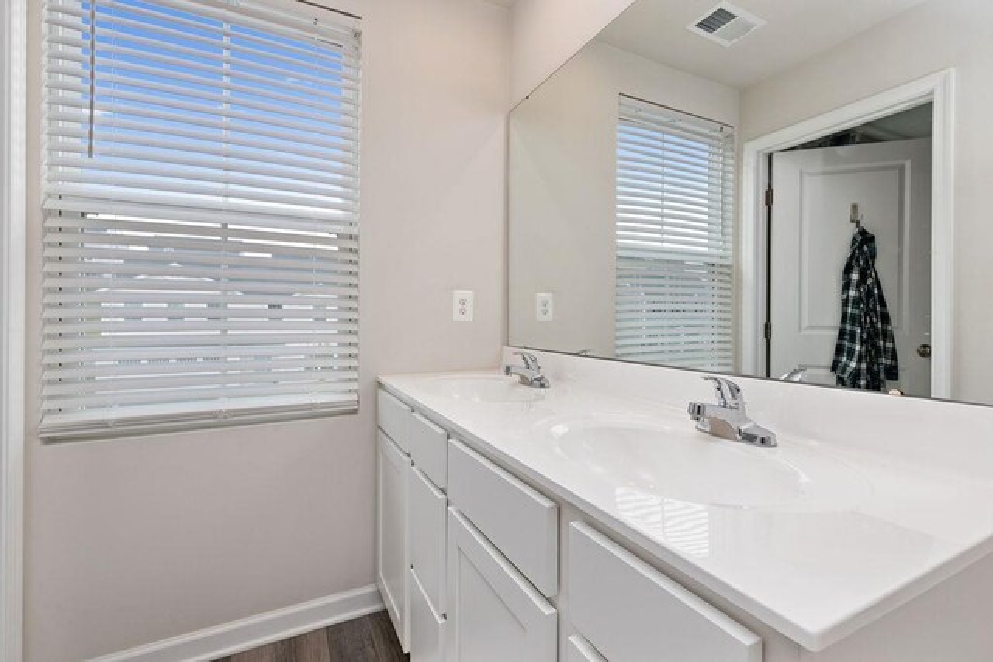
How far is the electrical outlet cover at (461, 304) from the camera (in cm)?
182.1
